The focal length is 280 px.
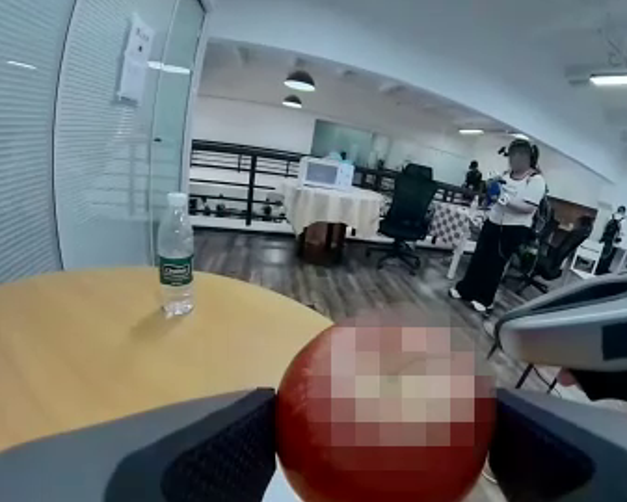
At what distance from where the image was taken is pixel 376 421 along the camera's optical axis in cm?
6.0

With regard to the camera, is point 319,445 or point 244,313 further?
point 244,313

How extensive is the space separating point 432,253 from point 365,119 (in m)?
2.64

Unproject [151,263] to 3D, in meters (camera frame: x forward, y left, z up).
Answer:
(2.226, 1.314, -0.089)

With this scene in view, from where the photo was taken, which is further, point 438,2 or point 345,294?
point 438,2

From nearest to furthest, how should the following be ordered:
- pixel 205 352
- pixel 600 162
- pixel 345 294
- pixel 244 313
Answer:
pixel 205 352
pixel 244 313
pixel 345 294
pixel 600 162

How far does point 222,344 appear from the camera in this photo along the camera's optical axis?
483 millimetres

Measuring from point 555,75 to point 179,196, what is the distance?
18.030 ft

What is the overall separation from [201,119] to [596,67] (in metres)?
6.35

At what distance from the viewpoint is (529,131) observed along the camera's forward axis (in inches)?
132.52

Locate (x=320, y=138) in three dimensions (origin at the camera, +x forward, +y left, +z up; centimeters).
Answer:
(463.4, -7.9, 190.6)

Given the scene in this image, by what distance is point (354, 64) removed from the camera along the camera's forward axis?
9.323ft

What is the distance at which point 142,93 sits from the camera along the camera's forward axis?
159.3 cm

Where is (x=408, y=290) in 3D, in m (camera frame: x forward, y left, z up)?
(2.424, -0.851, -0.367)

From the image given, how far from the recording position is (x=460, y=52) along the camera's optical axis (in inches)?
113.36

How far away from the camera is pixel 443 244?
3.80 m

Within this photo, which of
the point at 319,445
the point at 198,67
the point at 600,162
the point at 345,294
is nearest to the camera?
the point at 319,445

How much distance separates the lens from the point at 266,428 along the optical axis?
7.4 cm

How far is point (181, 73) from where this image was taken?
219.6cm

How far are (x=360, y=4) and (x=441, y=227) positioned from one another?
2830 millimetres

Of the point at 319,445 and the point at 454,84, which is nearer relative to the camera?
the point at 319,445

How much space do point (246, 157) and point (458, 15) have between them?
3.27m

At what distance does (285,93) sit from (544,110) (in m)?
4.27
